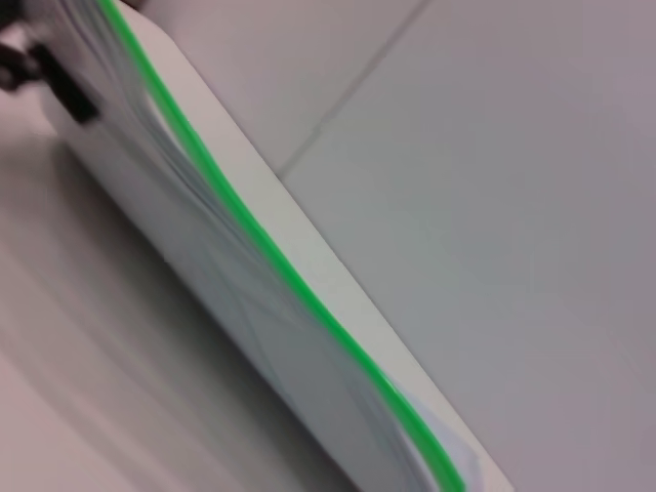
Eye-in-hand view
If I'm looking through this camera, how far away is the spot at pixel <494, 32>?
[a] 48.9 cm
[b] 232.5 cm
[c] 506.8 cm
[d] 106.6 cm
a
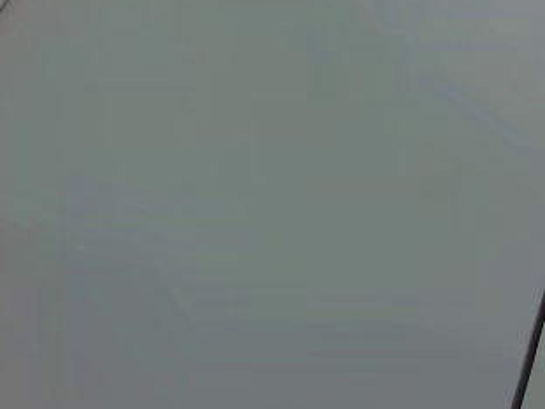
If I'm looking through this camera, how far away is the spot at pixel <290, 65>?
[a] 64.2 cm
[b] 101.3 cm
a
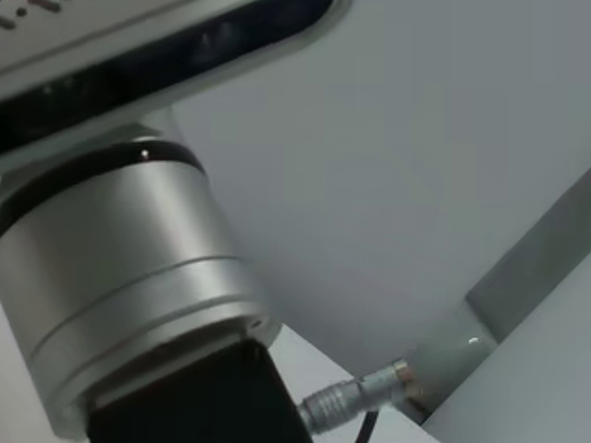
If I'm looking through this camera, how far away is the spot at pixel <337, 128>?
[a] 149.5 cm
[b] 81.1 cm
b
